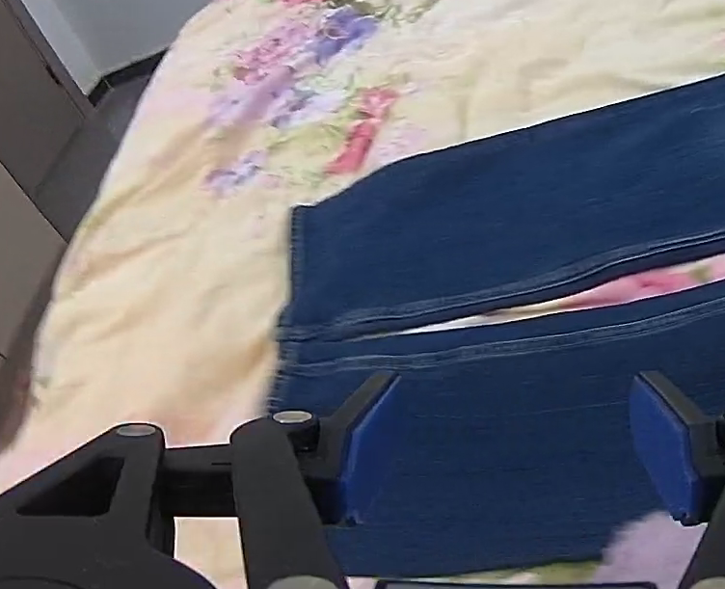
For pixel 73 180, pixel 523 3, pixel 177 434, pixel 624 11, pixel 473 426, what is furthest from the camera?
pixel 73 180

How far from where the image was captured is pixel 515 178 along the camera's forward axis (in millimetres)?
531

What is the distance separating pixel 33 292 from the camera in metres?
1.806

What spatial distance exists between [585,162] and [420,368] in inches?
8.09

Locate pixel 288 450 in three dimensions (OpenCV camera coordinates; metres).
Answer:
(-0.010, 0.021, 0.096)

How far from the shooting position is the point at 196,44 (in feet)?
3.184

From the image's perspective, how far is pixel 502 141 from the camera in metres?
0.561

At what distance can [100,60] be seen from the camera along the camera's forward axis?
2.851 meters

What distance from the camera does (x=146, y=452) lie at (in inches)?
3.74

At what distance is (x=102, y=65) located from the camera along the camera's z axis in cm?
287.2

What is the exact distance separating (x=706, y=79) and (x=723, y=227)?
167mm

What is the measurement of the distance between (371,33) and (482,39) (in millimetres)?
164

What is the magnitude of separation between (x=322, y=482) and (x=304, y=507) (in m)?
0.016

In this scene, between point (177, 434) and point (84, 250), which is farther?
point (84, 250)

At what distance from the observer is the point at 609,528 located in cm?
34.1

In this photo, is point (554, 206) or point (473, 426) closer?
point (473, 426)

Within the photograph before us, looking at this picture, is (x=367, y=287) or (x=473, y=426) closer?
(x=473, y=426)

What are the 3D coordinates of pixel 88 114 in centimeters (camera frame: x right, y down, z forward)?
(-118.6, -71.6, 282.6)

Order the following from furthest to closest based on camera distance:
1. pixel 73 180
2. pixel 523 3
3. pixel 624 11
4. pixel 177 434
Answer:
pixel 73 180 > pixel 523 3 > pixel 624 11 > pixel 177 434

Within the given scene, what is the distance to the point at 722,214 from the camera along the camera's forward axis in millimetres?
426

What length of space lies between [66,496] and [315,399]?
0.366 m

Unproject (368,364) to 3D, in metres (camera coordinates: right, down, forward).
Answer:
(0.003, 0.045, 0.462)

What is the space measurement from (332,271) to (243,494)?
459mm
